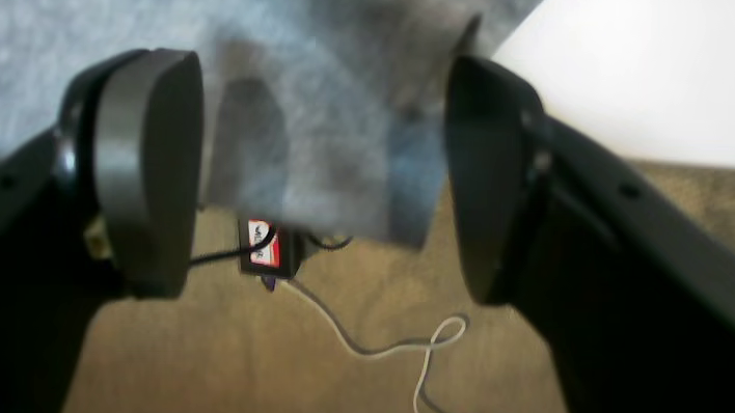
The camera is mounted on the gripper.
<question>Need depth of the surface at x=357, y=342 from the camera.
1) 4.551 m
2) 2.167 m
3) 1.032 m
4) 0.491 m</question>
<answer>3</answer>
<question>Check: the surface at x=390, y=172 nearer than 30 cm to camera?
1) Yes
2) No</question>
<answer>1</answer>
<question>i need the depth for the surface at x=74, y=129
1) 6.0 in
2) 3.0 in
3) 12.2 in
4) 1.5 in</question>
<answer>2</answer>
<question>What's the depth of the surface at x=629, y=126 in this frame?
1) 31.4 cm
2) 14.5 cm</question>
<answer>2</answer>
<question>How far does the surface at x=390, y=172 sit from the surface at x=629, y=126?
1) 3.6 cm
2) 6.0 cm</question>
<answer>2</answer>
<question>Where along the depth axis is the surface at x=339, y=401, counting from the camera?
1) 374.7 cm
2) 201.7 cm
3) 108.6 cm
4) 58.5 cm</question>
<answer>3</answer>
